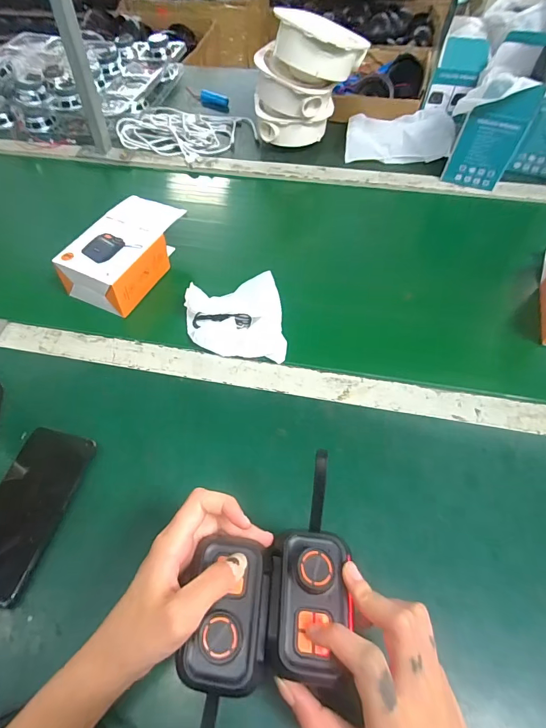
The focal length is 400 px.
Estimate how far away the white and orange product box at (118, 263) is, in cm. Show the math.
Edge pixels: (166, 205), (79, 300)
Actual span: about 18.0 cm
Span in pixels = sqrt((166 - 79)^2 + (300 - 205)^2) = 129 px
Depth = focal length * actual span / span in pixels = 400 * 18.0 / 129 = 55.8 cm
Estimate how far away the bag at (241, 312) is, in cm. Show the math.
Edge pixels: (185, 317), (282, 317)
Actual span: about 11.8 cm
Span in pixels = 282 - 185 = 97 px
Depth = focal length * actual span / span in pixels = 400 * 11.8 / 97 = 48.7 cm
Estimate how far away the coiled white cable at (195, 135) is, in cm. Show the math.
Edge pixels: (116, 122), (257, 141)
Actual span: about 28.0 cm
Span in pixels = sqrt((257 - 116)^2 + (141 - 122)^2) = 142 px
Depth = focal length * actual span / span in pixels = 400 * 28.0 / 142 = 78.9 cm
